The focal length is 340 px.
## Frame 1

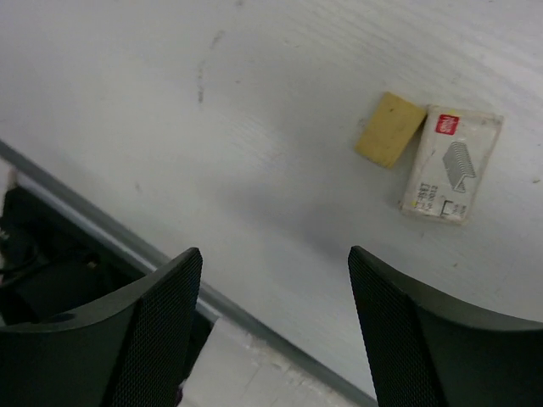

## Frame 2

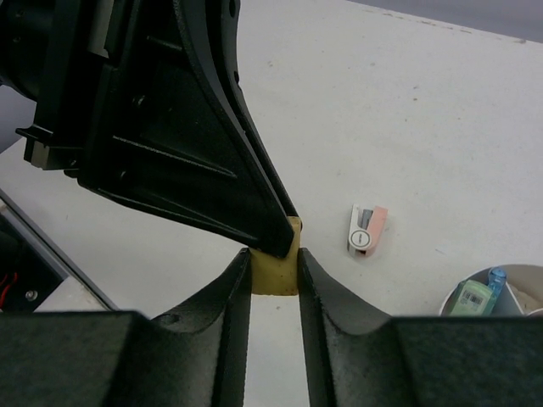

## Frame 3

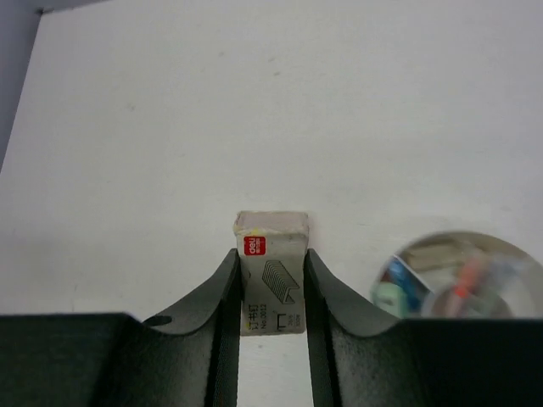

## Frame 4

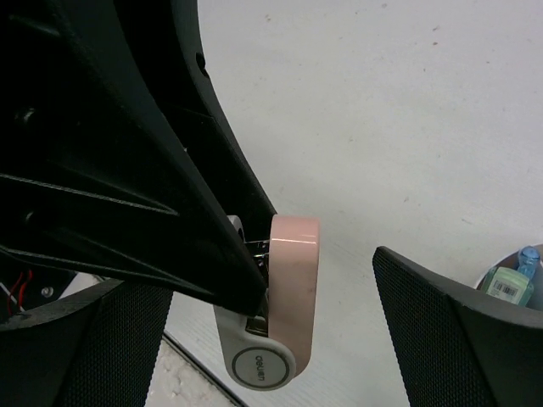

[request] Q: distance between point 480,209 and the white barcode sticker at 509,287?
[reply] approx 146 millimetres
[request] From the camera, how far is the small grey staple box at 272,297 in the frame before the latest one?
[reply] About 134 millimetres from the camera.
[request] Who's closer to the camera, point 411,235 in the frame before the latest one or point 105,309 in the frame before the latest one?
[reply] Point 411,235 in the frame before the latest one, by the look of it.
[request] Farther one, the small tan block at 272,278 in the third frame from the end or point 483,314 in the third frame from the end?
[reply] Farther: point 483,314 in the third frame from the end
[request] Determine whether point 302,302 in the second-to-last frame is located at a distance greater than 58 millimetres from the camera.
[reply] yep
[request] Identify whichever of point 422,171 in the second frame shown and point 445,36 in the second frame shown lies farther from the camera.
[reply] Point 445,36 in the second frame shown is deeper.
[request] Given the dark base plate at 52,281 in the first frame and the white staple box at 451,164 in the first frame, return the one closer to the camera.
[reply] The white staple box is closer.
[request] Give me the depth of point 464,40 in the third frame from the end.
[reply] It's roughly 564 millimetres from the lens.
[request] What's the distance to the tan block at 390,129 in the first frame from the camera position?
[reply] Maybe 160 millimetres.
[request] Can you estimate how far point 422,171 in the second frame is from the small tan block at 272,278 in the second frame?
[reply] Estimated: 361 millimetres.
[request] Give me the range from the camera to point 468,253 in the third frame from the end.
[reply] Maybe 373 millimetres.
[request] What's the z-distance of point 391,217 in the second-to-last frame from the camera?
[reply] About 385 millimetres.
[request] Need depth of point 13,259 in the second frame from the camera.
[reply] It's 436 millimetres away.
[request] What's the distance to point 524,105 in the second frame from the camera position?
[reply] It's 470 millimetres away.
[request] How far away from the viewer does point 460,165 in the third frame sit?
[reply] The camera is 373 millimetres from point 460,165 in the third frame.
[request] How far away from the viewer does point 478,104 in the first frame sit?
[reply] That's 156 millimetres.
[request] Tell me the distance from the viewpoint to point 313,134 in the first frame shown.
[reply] Looks like 185 millimetres.
